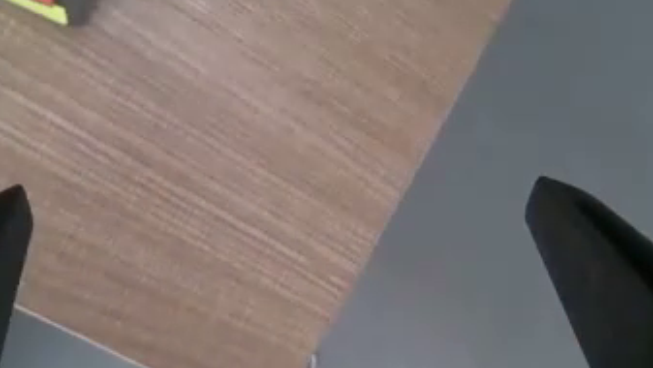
depth of pixel column 588, row 30 (centimetres) = 108.7
line length pixel column 566, row 109 to pixel column 617, row 142 (centimetres) = 11.2
dist pixel column 547, row 314 to pixel column 588, row 30 (centimetres) = 46.4
pixel column 595, row 45 z distance from camera (centimetres) = 109.4
pixel column 566, row 109 range from camera (centimetres) = 107.9
point-to-point distance pixel column 595, row 90–pixel column 595, row 45 (centimetres) = 6.9
depth at pixel column 547, row 314 (centimetres) = 112.1
